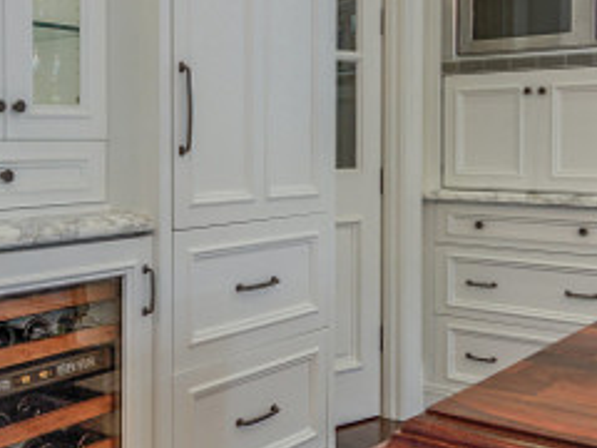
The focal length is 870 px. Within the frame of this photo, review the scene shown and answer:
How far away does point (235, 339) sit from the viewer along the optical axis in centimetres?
231

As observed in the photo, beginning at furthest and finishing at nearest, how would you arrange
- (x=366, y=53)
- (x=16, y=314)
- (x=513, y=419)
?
(x=366, y=53)
(x=16, y=314)
(x=513, y=419)

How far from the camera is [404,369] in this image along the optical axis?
138 inches

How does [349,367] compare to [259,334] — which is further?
[349,367]

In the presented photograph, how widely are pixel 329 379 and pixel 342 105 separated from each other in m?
1.08

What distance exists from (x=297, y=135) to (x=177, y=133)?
51 cm

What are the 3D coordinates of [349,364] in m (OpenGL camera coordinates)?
(0.18, -0.53, -3.40)

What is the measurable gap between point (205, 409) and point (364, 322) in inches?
50.7

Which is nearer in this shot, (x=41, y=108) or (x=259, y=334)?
(x=41, y=108)

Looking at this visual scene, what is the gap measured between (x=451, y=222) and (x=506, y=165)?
30cm

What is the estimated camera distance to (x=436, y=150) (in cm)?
354

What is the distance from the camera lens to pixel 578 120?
10.6 feet

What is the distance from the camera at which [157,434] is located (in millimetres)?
2097

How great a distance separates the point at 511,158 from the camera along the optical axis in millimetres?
3389

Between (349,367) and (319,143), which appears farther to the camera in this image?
(349,367)

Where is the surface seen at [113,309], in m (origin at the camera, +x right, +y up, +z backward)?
(-0.43, -0.20, -2.01)

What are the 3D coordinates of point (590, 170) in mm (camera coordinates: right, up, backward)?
(1038, 200, -3225)

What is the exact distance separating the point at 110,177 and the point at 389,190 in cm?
155

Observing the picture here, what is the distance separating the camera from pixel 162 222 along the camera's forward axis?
2.05 m

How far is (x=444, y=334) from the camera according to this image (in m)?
3.52

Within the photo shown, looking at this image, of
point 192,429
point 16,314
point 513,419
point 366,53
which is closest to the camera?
point 513,419

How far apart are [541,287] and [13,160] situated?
2.08 metres

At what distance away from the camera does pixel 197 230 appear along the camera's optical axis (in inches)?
84.8
